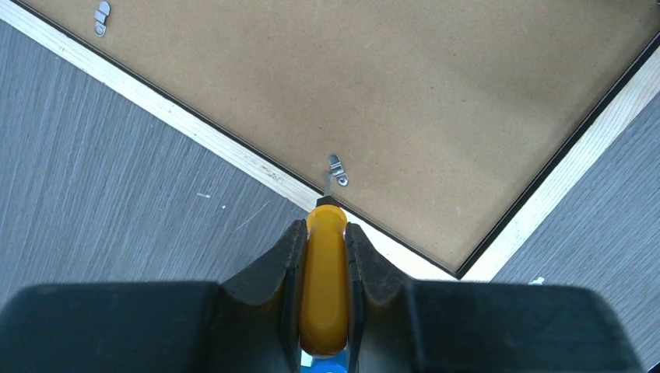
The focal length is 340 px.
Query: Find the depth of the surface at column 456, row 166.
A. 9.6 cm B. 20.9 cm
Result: B
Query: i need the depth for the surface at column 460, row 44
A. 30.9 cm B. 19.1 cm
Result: B
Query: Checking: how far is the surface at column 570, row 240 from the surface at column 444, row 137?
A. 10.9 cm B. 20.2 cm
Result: A
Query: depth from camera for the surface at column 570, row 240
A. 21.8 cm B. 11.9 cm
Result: A
